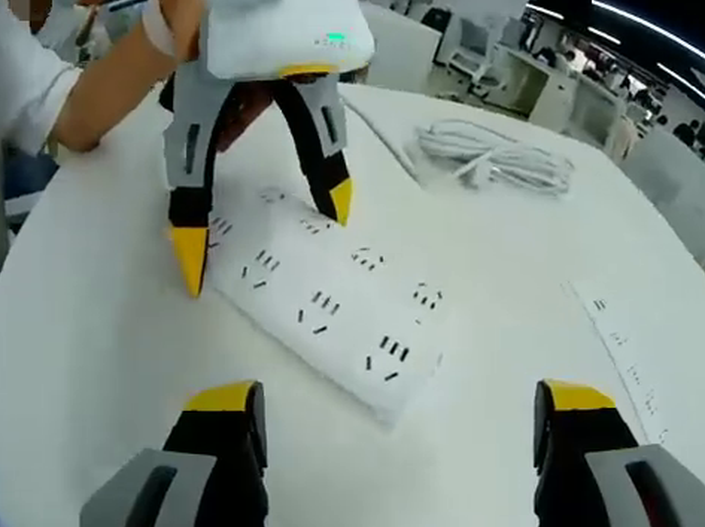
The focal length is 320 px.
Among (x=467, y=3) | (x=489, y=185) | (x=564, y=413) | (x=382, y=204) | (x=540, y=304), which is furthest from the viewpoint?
(x=467, y=3)

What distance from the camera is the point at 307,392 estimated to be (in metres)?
0.17

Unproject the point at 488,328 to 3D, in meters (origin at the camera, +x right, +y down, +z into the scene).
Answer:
(0.103, 0.051, 0.223)

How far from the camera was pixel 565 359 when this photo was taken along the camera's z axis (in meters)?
0.21

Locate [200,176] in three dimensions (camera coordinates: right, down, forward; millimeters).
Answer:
(-85, -46, 155)

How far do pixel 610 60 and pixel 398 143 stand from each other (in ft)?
16.38

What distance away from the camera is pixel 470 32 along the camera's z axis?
7.245 feet

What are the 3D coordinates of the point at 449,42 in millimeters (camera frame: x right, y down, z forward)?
(864, -2168, 2408)

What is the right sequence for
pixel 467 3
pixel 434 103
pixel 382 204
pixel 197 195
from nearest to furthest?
pixel 197 195 < pixel 382 204 < pixel 434 103 < pixel 467 3

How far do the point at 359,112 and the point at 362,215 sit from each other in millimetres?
236

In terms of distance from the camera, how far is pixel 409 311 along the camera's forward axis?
18.3cm

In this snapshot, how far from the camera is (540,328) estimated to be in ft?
0.75

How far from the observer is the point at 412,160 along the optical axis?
1.188 ft

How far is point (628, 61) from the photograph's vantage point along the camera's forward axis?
2.40 meters

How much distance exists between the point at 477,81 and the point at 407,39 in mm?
1033

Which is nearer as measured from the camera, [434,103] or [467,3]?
[434,103]

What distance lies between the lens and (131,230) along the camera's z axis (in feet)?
0.73

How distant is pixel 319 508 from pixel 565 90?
287.0 centimetres

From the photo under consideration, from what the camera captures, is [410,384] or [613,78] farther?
[613,78]

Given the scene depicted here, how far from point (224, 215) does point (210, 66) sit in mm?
116

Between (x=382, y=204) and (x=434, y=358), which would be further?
(x=382, y=204)

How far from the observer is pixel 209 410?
8.5 cm

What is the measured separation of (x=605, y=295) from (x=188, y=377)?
0.40 metres
